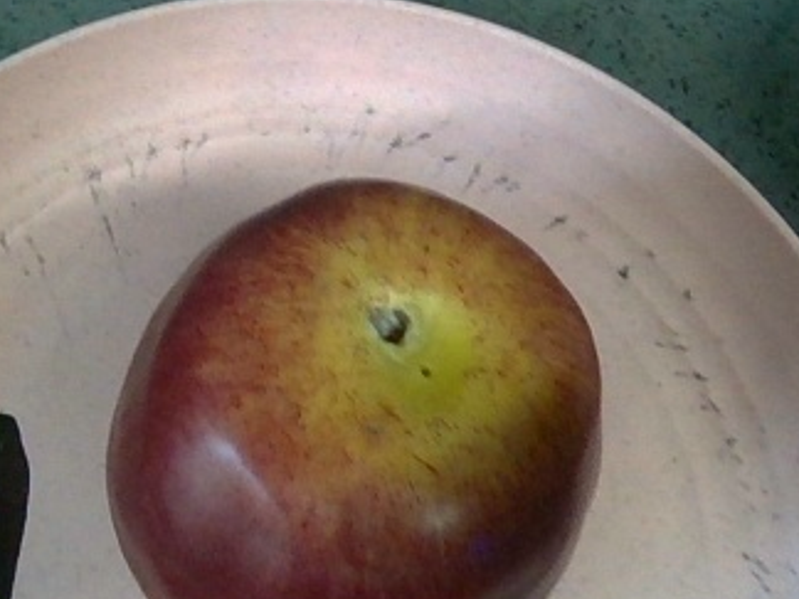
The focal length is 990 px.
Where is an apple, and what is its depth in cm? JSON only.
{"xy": [356, 444], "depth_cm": 12.4}
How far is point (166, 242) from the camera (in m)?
0.21
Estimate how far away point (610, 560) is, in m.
0.19
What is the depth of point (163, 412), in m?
0.13
